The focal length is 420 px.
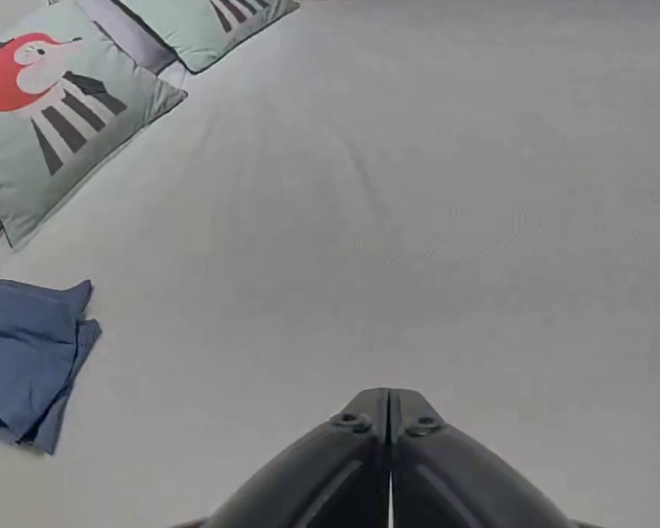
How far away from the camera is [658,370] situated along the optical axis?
0.194m

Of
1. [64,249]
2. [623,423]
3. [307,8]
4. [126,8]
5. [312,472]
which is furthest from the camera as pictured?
[307,8]

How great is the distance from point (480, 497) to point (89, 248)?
0.543 m

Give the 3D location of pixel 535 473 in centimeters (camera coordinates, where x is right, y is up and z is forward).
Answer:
(10.3, -11.5, 19.1)

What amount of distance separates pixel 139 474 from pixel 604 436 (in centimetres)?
29.9

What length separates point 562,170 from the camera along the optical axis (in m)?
0.328

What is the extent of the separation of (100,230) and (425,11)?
0.715 metres

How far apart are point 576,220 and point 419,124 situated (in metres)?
0.217

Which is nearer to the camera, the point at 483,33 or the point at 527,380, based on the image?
the point at 527,380

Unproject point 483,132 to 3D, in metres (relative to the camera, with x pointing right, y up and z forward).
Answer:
(0.156, 0.133, 0.398)

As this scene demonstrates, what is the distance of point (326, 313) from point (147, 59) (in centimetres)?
96.2

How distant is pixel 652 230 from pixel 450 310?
0.559ft

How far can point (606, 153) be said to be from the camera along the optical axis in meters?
0.323

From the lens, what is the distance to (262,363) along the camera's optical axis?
0.986ft

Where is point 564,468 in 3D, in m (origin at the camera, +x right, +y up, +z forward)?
(0.118, -0.113, 0.186)

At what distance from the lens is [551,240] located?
11.17 inches

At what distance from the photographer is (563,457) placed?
7.48 inches

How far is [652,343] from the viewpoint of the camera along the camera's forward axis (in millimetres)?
206

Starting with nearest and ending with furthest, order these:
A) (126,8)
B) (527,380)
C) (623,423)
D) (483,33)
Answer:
(623,423), (527,380), (483,33), (126,8)

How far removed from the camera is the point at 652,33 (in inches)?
17.75

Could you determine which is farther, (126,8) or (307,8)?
(307,8)

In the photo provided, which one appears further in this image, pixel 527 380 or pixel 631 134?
pixel 631 134

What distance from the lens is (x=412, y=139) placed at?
42.8 cm
